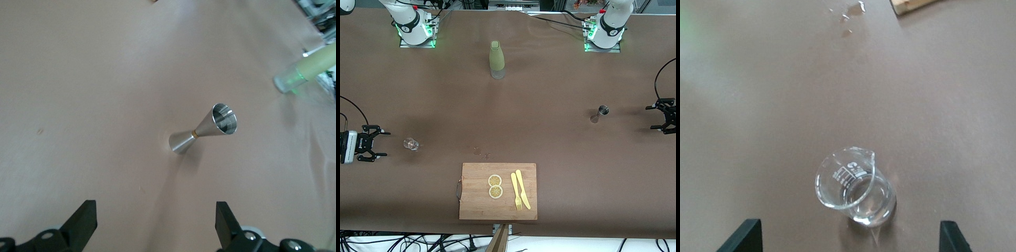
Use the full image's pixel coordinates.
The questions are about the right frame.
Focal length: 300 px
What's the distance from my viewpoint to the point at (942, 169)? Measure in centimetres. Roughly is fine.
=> 26 cm
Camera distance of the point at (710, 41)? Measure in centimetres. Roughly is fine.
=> 60 cm
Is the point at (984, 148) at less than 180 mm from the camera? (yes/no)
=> no
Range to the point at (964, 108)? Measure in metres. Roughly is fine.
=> 0.28 m
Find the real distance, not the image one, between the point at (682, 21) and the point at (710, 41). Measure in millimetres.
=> 188 mm
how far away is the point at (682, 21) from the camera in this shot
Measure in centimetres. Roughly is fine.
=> 72 cm
